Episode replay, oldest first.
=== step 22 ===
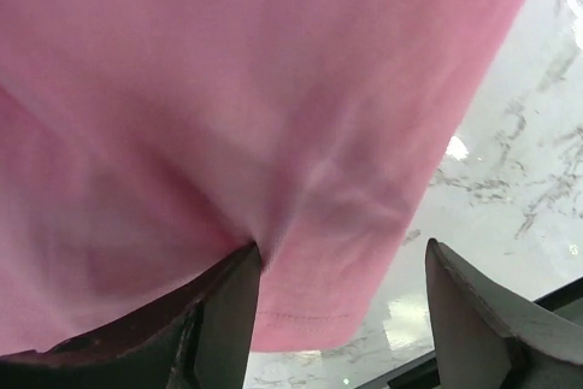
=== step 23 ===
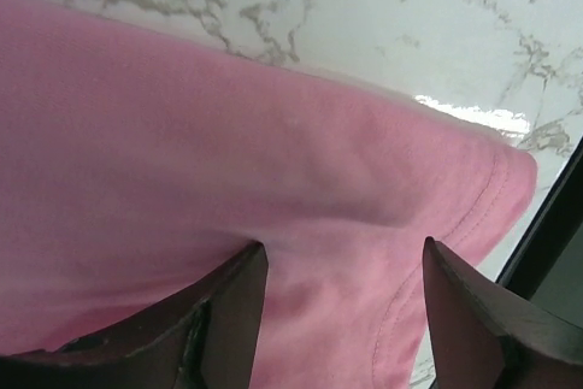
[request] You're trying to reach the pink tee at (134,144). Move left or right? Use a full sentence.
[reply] For alignment with the pink tee at (134,144), the direction of travel is left.
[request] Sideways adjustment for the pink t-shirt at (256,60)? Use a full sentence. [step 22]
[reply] The side offset from the fingertips to the pink t-shirt at (256,60) works out to 1.7 cm to the left.
